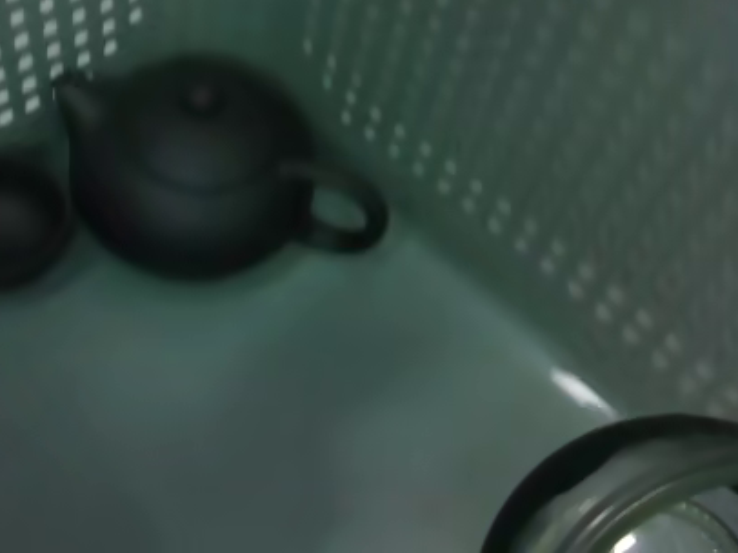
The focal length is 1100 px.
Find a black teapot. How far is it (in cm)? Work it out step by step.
Pixel: (197, 175)
Edges: (205, 57), (240, 267)
Size in pixels = √((240 - 205)² + (267 - 57)²) = 213 px
Actual size ≈ 6.9 cm
Depth = focal length × actual size / size in pixels = 1100 × 6.9 / 213 = 35.6 cm
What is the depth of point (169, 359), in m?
0.346
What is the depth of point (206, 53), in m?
0.375
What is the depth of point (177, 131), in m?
0.340
